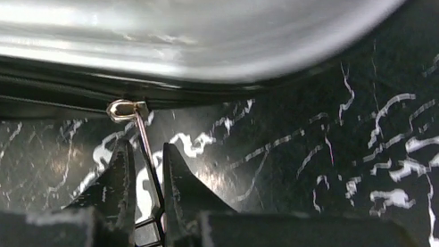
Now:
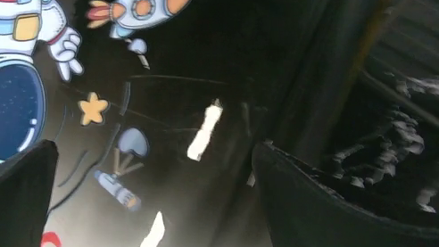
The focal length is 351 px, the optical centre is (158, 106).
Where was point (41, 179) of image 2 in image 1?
on the gripper
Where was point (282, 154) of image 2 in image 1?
on the gripper
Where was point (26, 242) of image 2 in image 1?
on the gripper
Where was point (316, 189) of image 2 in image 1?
on the gripper
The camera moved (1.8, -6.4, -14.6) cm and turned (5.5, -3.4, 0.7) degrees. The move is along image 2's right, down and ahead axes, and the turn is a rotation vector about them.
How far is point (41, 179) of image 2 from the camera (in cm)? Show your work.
In image 1: it moves with the camera, so can't triangulate
Depth ~ 13.0 cm
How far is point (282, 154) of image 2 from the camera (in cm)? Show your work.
In image 1: it moves with the camera, so can't triangulate
Depth ~ 12.4 cm
